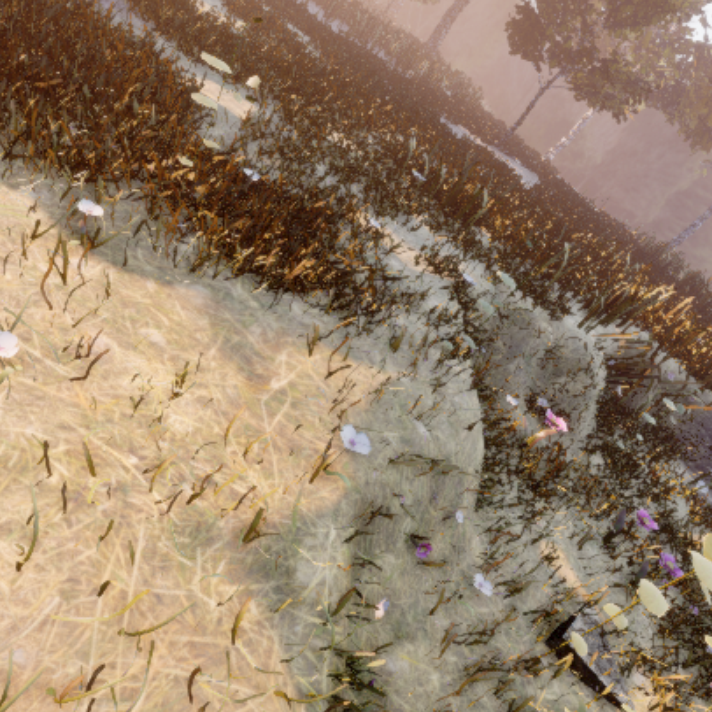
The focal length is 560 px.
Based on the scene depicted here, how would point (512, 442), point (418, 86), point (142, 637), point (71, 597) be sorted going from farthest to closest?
point (418, 86), point (512, 442), point (71, 597), point (142, 637)

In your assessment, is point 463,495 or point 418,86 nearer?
point 463,495

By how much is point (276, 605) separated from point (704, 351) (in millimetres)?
18343

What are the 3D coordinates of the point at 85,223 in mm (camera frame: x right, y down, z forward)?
(-2172, -1039, 4444)

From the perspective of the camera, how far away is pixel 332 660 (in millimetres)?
3038

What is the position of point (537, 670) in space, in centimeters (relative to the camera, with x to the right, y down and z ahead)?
(170, 297, 513)

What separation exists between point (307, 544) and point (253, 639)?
0.77 meters

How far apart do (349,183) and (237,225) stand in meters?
4.23

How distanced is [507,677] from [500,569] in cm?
171

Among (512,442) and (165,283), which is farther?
(512,442)

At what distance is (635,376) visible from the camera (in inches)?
497

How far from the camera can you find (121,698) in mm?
2274

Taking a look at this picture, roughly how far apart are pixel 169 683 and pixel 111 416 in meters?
1.65

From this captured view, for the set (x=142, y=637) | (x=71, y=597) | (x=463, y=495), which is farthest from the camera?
(x=463, y=495)

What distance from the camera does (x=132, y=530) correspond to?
2878 millimetres

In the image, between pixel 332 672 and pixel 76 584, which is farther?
pixel 332 672

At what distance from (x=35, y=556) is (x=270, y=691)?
4.53ft

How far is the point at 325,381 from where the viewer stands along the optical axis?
495 cm

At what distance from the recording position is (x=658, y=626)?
7.32 meters

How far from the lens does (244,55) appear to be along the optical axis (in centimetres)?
1127

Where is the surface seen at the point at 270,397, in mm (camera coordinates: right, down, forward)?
(-681, 337, 4362)

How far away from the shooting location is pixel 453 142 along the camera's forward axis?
62.1 ft

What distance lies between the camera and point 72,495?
2833 millimetres
